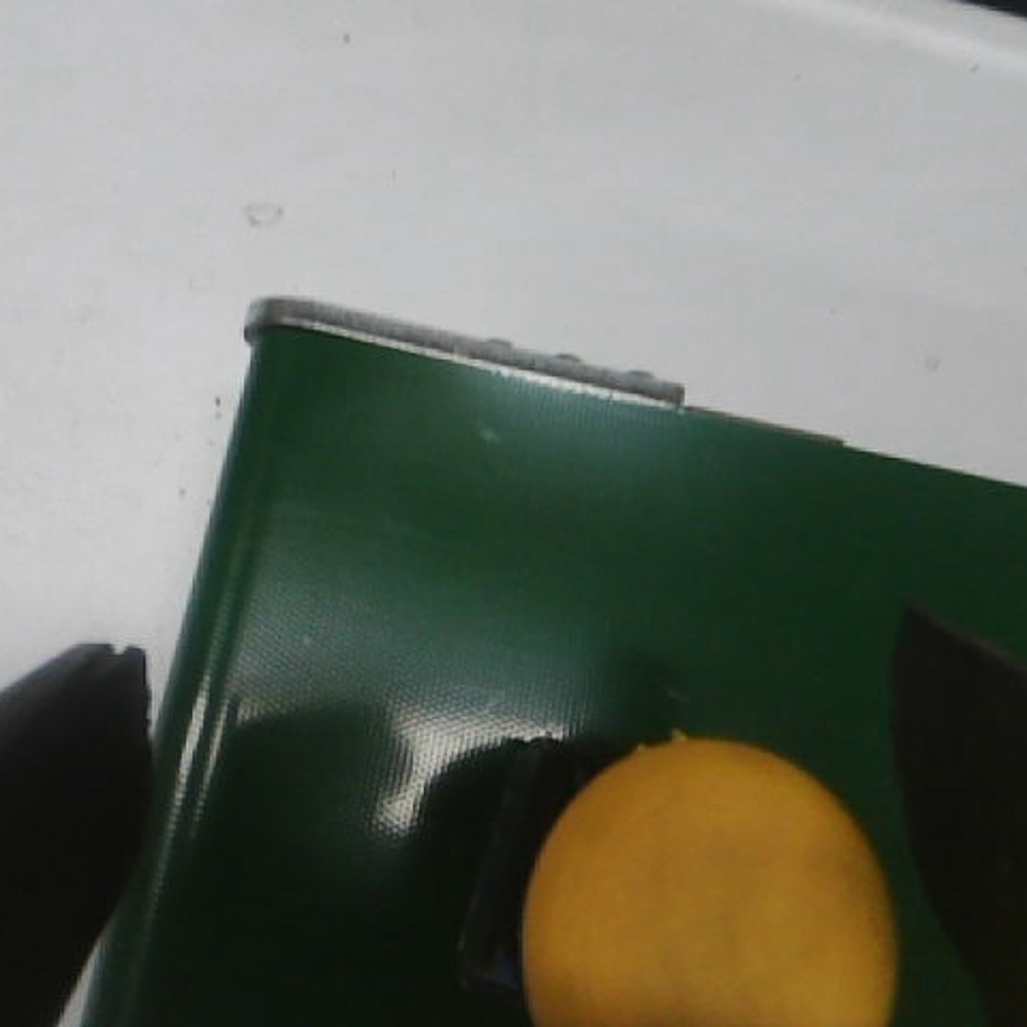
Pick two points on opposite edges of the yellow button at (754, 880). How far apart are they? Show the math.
Physical span ≈ 3.8 cm
Opposite edges: (529, 880), (884, 880)
Apparent span = 884 − 529 = 355 px
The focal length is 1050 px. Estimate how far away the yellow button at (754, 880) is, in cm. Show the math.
Depth = focal length × physical span ÷ apparent span = 1050 × 3.8 ÷ 355 = 11.2 cm
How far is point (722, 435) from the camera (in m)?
0.19
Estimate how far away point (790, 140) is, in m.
0.30
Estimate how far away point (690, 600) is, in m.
0.19
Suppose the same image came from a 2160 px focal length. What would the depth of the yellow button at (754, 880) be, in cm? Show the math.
Depth = focal length × physical span ÷ apparent span = 2160 × 3.8 ÷ 355 = 23.1 cm
